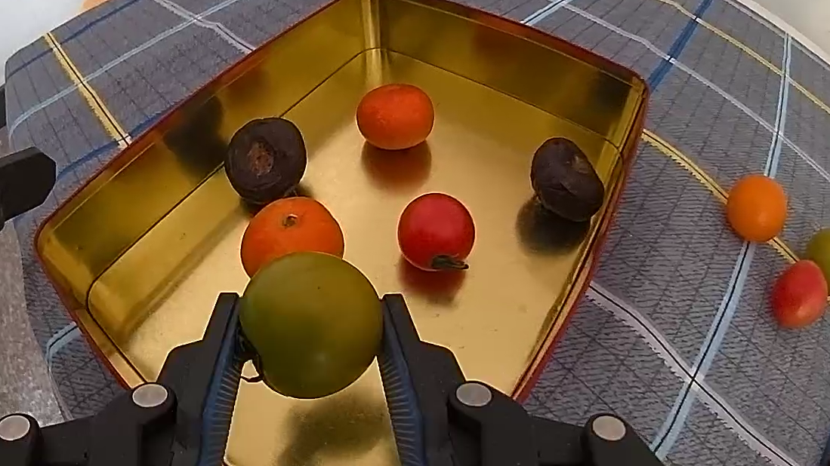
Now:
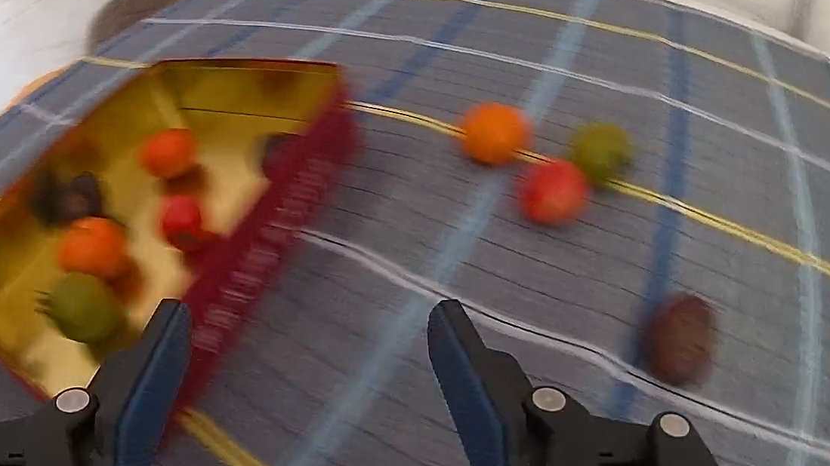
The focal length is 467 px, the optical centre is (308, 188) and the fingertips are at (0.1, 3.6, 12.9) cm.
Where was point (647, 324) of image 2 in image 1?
out of view
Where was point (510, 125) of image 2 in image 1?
[775, 205]
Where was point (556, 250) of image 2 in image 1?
[786, 356]
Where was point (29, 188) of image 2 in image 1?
[176, 123]
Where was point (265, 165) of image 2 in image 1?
[539, 177]
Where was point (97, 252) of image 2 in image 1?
[312, 255]
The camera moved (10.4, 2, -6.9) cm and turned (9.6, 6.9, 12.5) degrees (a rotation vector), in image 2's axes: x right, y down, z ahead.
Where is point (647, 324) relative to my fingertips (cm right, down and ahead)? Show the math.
In image 1: out of view, so can't triangulate
Depth ≈ 16.0 cm
Right of the camera ≈ 15.0 cm
Down from the camera ≈ 6.1 cm
From the fingertips = (right, down, depth) − fingertips = (15.0, 6.1, 16.0) − (0.1, 3.6, 12.9) = (14.9, 2.5, 3.1) cm
Would closing now pinch that exact spot? no
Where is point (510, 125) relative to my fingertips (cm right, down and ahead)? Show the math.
In image 1: (775, 205)
Lens distortion: too large to triangulate
Depth ≈ 23.8 cm
Right of the camera ≈ 11.1 cm
Down from the camera ≈ -3.4 cm
From the fingertips = (right, down, depth) − fingertips = (11.1, -3.4, 23.8) − (0.1, 3.6, 12.9) = (11.0, -7.0, 10.9) cm
Would closing now pinch that exact spot? no
